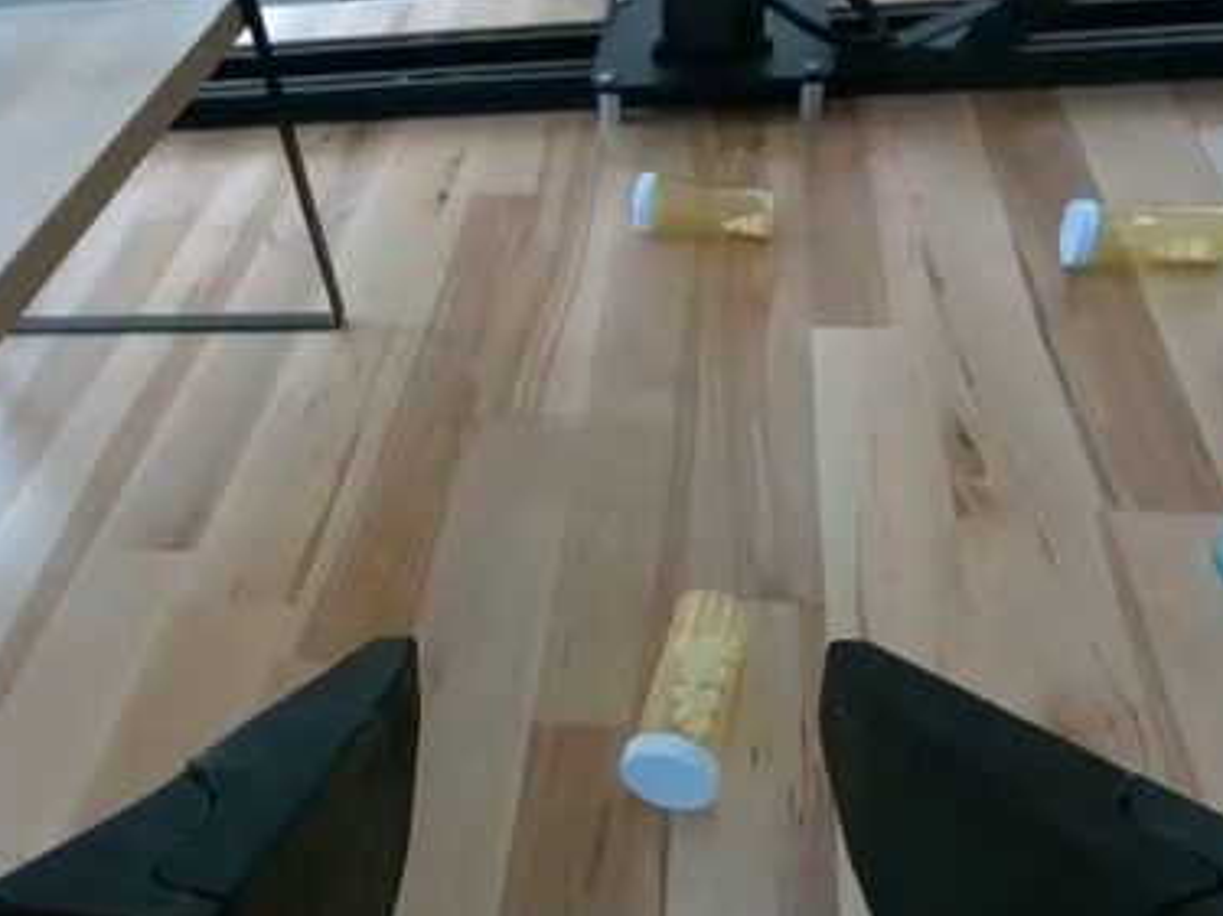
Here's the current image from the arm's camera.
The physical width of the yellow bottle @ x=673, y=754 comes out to 0.023 m.
